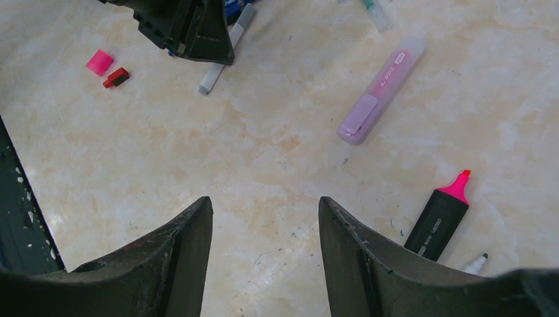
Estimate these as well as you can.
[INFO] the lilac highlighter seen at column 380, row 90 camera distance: 30.1 centimetres
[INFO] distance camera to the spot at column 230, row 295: 29.6 centimetres
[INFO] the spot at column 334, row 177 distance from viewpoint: 30.2 centimetres
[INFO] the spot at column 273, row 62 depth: 36.2 centimetres
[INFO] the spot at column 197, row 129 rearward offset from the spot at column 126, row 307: 30.5 centimetres
